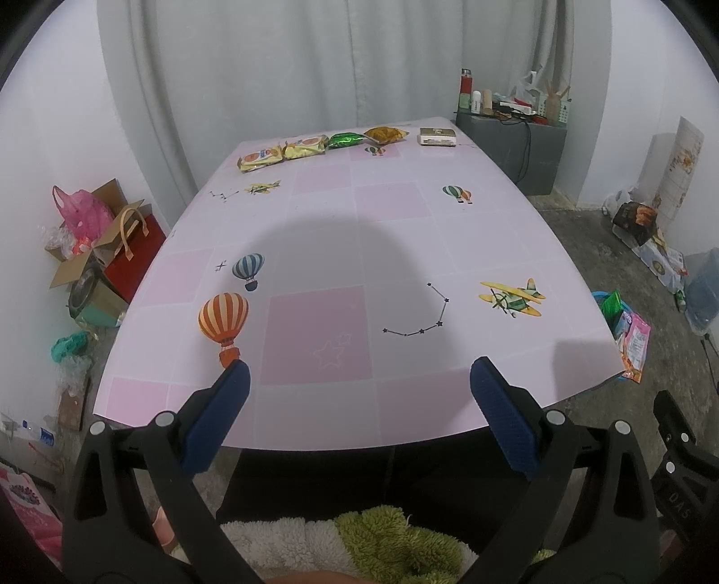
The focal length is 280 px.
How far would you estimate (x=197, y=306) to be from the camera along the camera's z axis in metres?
0.281

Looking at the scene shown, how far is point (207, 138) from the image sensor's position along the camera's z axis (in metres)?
0.948

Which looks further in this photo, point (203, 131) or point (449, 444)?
point (203, 131)

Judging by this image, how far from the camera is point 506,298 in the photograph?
24.9 cm

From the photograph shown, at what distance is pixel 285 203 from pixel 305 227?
3.33 inches

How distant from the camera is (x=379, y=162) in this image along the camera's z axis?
0.467 m

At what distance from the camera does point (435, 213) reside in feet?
1.144

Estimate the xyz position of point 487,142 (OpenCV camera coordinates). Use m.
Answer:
(0.535, -0.604, 0.959)

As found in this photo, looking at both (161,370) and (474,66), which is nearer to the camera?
(161,370)

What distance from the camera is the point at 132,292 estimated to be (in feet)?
2.971

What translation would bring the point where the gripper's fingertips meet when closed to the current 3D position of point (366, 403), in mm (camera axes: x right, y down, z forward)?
(5, 55, 69)

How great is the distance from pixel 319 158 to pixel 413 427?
0.502 m

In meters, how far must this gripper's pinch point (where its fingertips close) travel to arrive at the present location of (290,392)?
0.110

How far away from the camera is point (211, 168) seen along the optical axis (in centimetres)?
105.9

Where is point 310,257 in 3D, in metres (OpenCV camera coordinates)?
(-0.057, -0.034, 0.314)

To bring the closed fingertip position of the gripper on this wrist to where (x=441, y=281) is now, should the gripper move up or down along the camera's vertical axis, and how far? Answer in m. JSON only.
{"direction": "up", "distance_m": 0.039}

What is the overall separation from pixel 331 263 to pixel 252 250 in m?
0.113

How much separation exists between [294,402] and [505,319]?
200mm

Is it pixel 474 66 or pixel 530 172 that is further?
pixel 530 172

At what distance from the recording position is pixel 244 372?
10.2 centimetres

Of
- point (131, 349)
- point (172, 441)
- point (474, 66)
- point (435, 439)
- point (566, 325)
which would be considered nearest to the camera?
point (172, 441)

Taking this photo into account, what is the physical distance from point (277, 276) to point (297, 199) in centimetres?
16.3

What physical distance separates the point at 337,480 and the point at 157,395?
7.60 inches

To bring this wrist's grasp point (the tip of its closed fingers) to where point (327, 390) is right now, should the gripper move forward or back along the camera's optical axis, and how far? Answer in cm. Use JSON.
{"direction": "forward", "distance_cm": 7.9}

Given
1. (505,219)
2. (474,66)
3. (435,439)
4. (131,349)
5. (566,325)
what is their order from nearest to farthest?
(435,439), (566,325), (131,349), (505,219), (474,66)

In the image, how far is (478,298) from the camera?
0.252 metres

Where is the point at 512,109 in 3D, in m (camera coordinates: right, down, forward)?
(0.696, -0.810, 0.935)
